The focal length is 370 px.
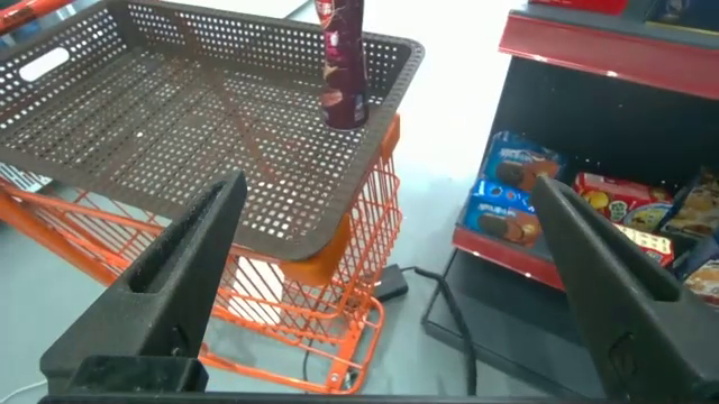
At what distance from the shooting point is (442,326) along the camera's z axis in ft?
3.274

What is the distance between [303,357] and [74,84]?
31.28 inches

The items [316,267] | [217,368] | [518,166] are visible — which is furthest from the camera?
[217,368]

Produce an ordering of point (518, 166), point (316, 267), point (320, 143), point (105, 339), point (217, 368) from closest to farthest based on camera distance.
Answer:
point (105, 339), point (316, 267), point (320, 143), point (518, 166), point (217, 368)

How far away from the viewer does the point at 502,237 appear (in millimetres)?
712

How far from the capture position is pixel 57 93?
547mm

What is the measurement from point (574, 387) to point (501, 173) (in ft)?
1.929

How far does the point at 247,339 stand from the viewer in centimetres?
103.9

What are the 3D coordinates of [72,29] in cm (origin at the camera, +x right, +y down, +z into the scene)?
(-43.2, -27.4, 54.7)

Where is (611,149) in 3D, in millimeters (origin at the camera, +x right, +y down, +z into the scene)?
(463, -113, 672)

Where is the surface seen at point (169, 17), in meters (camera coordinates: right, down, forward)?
(-0.307, -0.312, 0.587)

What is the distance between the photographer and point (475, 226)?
28.24 inches

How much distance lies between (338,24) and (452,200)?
1.049 m

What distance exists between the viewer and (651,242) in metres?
0.604

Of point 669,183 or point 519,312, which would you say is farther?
point 519,312

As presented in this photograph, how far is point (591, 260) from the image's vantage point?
9.7 centimetres

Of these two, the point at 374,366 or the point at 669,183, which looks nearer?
the point at 669,183

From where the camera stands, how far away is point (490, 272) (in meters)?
1.095

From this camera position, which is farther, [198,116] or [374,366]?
[374,366]

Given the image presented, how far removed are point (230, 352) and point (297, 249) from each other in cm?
83.5

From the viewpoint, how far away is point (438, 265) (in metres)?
1.191

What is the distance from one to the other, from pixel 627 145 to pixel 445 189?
2.472 feet

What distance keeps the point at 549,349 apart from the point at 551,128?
590 mm
